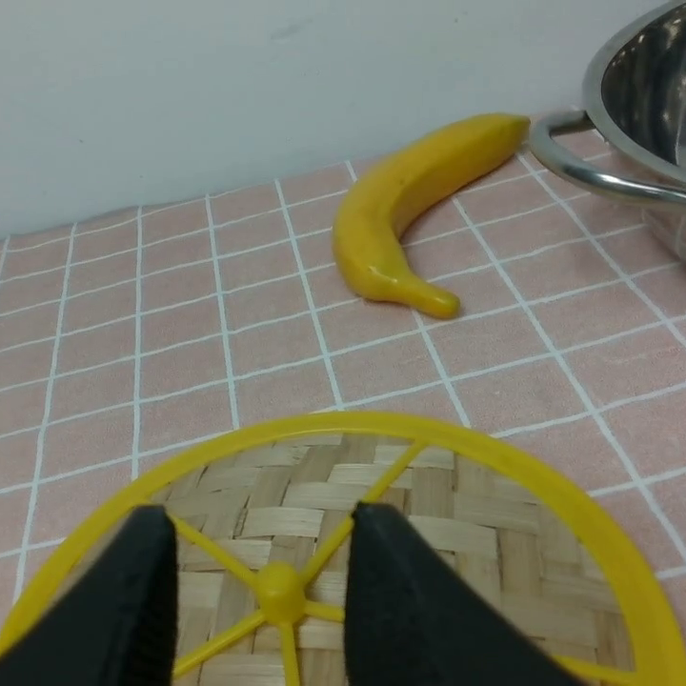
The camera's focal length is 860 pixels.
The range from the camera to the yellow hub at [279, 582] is 25.7 centimetres.
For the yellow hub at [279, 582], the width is 1.4 centimetres.
